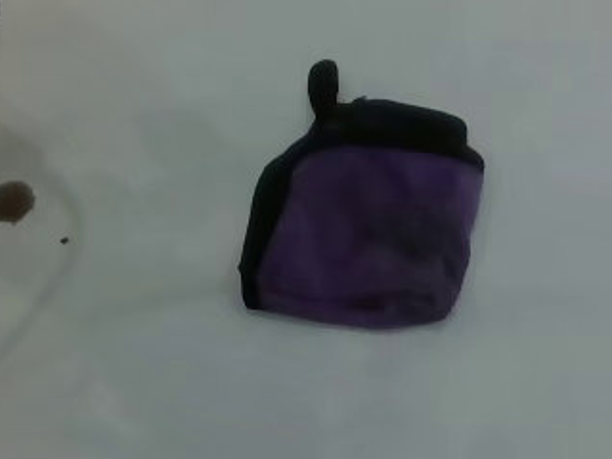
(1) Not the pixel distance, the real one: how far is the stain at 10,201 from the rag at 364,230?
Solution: around 18.3cm
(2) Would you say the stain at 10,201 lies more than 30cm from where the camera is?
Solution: yes
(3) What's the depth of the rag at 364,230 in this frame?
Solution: around 55.2cm
